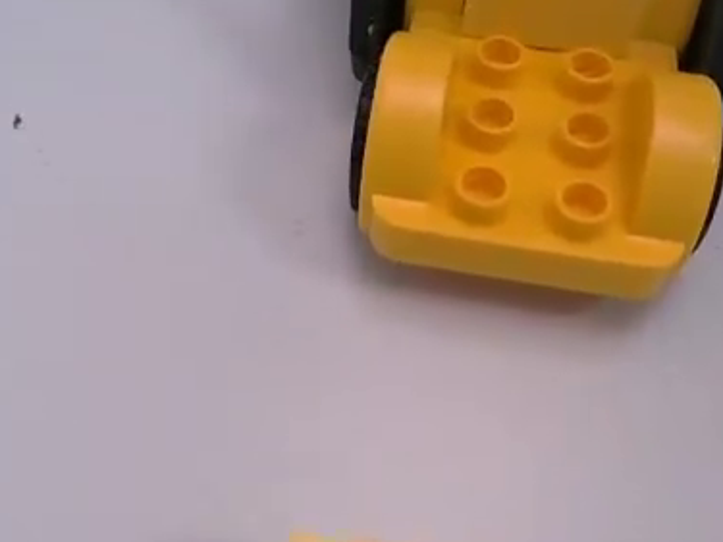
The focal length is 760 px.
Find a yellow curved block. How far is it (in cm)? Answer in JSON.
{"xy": [540, 166], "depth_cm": 12.6}
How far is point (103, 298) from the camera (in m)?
0.135
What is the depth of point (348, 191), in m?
0.149
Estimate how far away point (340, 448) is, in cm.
12.3
